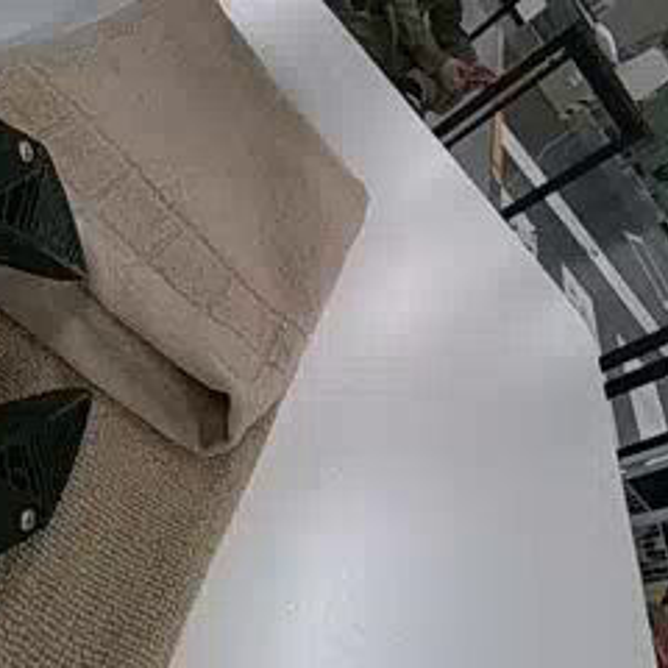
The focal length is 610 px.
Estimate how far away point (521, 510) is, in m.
0.385
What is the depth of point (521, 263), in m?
0.645
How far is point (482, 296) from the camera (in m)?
0.517
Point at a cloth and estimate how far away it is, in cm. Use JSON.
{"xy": [218, 201], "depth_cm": 30.0}
